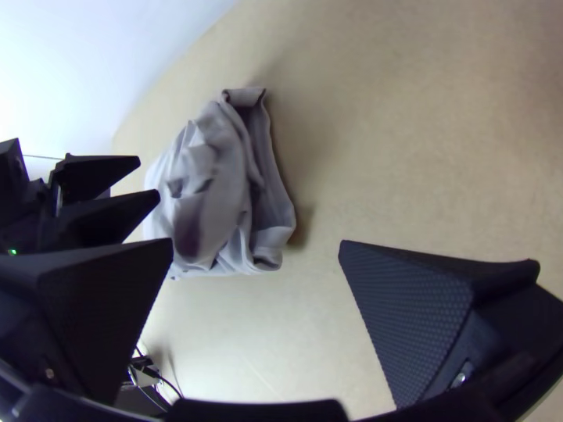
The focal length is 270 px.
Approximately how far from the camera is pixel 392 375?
0.072 metres

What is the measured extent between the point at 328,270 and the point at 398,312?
0.517ft

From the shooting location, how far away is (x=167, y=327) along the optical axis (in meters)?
0.453

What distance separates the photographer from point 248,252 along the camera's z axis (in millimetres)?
241

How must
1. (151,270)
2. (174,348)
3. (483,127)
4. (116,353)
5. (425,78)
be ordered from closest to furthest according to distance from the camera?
1. (116,353)
2. (151,270)
3. (483,127)
4. (425,78)
5. (174,348)

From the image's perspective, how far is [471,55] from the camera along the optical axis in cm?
13.6

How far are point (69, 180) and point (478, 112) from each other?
1.151 ft

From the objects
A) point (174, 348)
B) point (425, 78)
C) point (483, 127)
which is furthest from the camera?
point (174, 348)

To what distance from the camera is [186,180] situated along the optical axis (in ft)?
0.774

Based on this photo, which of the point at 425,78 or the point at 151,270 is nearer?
the point at 151,270

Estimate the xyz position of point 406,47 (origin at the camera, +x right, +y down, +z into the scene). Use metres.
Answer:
(0.105, -0.128, 0.171)

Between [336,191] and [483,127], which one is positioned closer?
[483,127]

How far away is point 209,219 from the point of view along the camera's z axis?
0.229 metres

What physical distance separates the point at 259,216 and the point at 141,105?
502 mm

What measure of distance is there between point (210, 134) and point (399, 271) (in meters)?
0.223

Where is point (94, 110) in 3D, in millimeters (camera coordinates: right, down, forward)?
(-516, -266, 572)

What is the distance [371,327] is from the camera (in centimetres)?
8.7

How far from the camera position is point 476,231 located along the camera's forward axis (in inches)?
5.82

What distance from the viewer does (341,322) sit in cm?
21.9

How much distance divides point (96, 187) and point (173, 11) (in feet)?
1.085

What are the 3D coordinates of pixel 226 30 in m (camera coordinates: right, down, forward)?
(-0.078, -0.270, 0.330)

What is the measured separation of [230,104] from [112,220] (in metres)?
0.169

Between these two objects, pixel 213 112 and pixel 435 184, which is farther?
pixel 213 112
